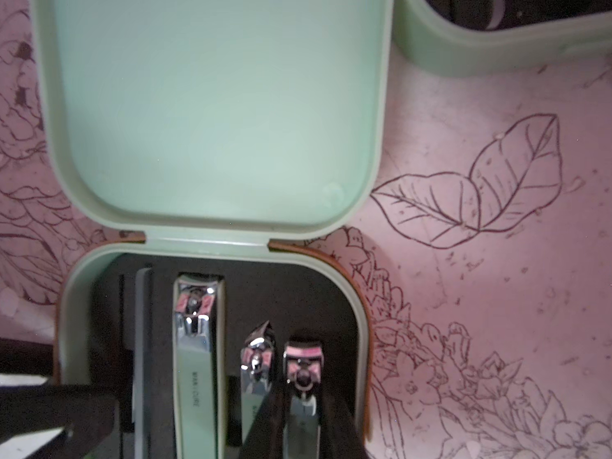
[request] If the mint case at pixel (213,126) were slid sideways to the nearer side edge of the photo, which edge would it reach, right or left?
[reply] Left.
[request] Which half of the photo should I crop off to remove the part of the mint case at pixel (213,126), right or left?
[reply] Left.
